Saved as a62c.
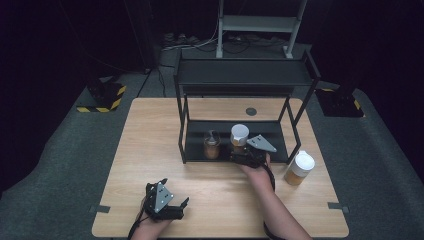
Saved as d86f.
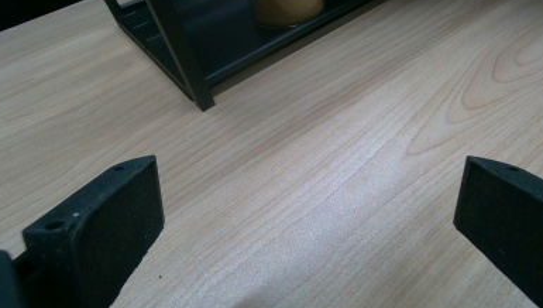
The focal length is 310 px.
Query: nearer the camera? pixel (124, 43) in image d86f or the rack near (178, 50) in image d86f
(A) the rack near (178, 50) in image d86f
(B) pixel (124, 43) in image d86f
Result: (A) the rack near (178, 50) in image d86f
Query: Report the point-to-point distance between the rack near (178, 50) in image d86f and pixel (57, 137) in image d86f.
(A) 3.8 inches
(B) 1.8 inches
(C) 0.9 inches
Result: (A) 3.8 inches
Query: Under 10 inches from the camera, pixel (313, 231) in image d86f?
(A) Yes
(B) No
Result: (A) Yes
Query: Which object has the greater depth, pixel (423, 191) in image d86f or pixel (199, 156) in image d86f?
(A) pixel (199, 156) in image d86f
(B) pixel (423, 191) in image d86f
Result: (A) pixel (199, 156) in image d86f
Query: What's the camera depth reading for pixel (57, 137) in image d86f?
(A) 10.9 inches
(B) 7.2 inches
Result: (B) 7.2 inches
